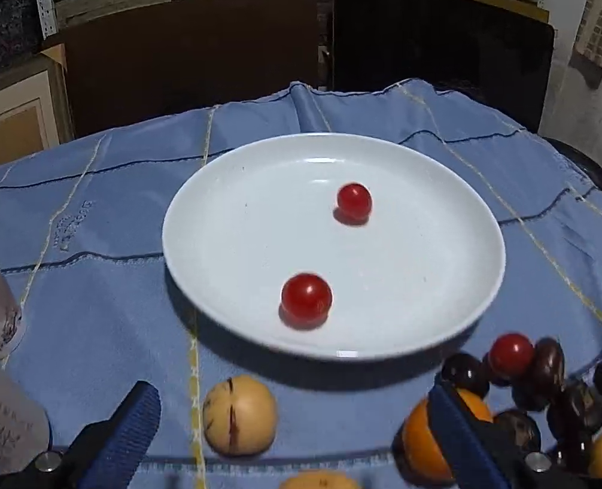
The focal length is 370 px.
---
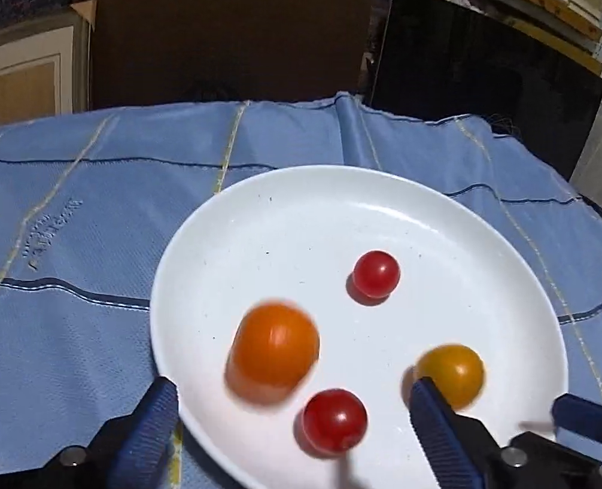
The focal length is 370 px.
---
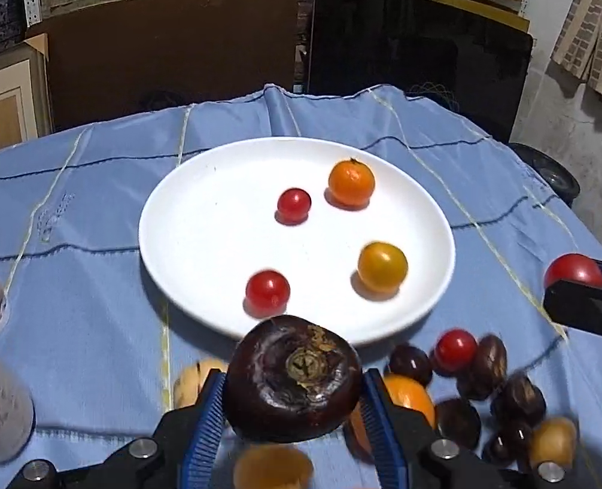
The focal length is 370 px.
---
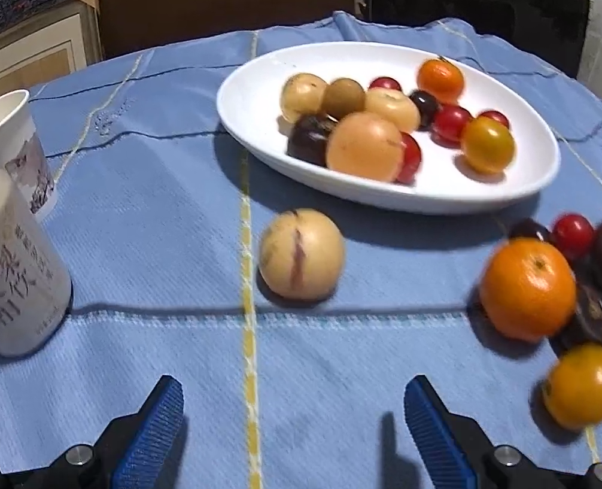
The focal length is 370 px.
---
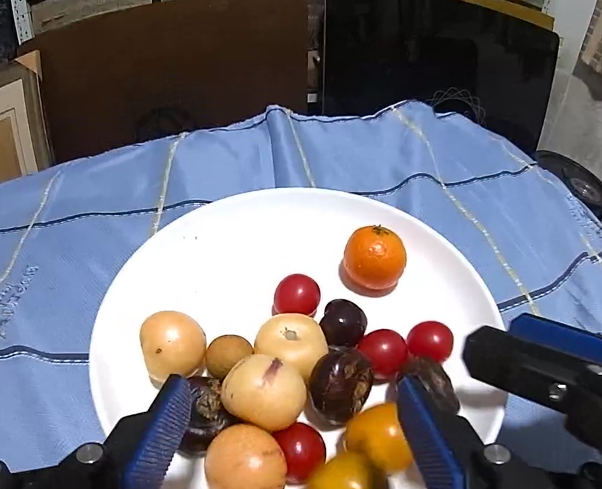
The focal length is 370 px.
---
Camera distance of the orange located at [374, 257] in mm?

243 mm.

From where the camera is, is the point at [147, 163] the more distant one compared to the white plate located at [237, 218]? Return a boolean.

True

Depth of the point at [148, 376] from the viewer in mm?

About 199 mm from the camera.

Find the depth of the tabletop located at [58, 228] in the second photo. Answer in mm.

I'd estimate 244 mm.

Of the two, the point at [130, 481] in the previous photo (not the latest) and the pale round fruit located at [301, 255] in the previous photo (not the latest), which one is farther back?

The farther one is the pale round fruit located at [301, 255] in the previous photo (not the latest).

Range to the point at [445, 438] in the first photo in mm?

92 mm.

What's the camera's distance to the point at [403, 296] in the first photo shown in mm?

246 mm, roughly.

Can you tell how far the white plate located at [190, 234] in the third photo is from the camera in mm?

The depth is 302 mm.

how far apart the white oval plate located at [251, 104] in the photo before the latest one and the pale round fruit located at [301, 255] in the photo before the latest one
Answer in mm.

approx 168 mm

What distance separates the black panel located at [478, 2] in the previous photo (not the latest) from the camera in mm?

That's 1590 mm.

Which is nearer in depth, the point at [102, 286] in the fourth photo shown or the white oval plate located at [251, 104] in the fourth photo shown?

It's the point at [102, 286] in the fourth photo shown.

